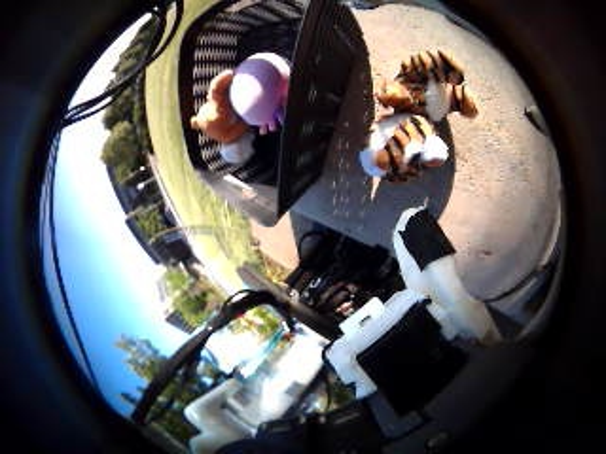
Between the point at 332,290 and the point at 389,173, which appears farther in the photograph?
the point at 332,290

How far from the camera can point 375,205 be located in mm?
245

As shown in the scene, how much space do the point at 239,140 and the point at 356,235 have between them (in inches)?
12.63

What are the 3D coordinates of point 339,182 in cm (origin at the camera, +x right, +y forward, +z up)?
(7.2, 26.2, 7.8)

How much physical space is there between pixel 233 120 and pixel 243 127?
27 mm

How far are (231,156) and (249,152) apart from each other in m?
0.040

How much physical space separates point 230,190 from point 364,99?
11.11 inches

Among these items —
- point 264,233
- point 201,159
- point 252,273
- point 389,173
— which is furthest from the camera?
point 264,233

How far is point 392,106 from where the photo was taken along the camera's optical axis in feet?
0.298

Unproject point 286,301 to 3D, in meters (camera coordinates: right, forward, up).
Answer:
(-0.038, 0.337, -0.198)

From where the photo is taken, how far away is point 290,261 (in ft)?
5.986

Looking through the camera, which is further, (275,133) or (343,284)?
(343,284)

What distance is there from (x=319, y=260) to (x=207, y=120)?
399 millimetres

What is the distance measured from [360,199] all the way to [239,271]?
1.237 ft

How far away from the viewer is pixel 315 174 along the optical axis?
245 mm

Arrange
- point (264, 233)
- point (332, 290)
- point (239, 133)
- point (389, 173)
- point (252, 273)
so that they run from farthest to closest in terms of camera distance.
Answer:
point (264, 233) → point (332, 290) → point (252, 273) → point (239, 133) → point (389, 173)

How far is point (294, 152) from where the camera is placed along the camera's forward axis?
0.469 feet

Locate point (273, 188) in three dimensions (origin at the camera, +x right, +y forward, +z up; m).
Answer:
(-0.057, 0.286, 0.072)

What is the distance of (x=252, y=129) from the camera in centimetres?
26.6

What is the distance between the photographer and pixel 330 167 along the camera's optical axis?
0.834 ft

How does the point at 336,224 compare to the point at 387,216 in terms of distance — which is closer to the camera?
the point at 387,216

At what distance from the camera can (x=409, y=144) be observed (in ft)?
0.334

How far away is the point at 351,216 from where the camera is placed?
0.294 meters
